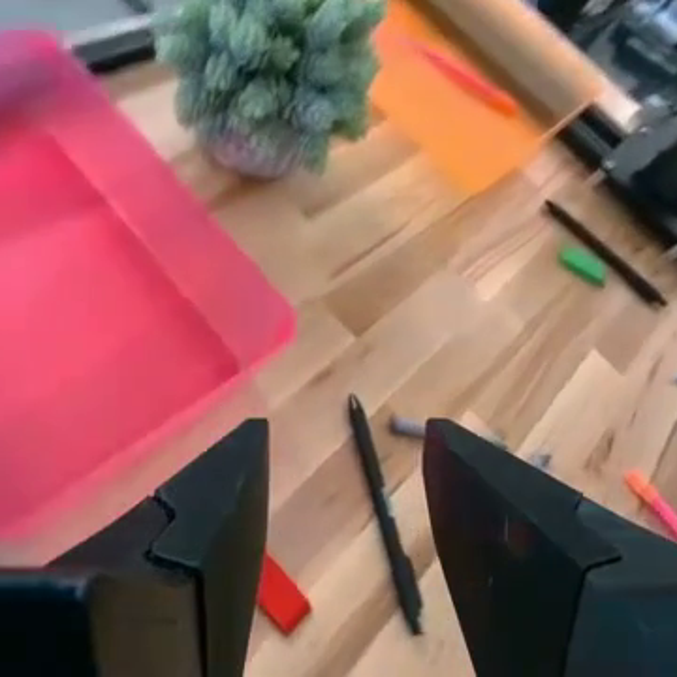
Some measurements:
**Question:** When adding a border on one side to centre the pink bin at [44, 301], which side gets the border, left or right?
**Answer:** left

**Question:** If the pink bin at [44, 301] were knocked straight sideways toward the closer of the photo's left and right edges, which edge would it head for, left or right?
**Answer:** left

